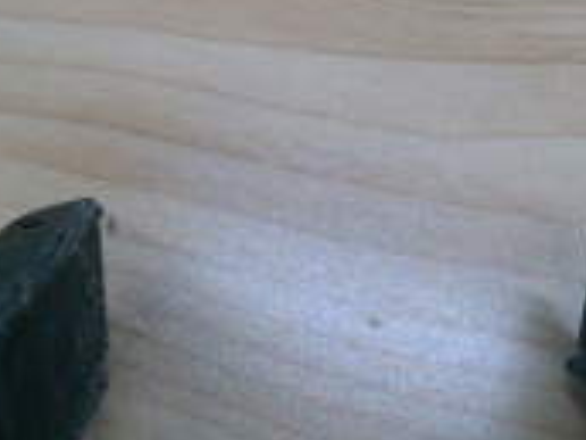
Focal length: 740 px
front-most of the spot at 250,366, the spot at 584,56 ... the spot at 250,366
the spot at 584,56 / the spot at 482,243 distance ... 1.7 inches
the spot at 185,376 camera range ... 4.0 inches
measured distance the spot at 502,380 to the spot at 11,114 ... 3.5 inches
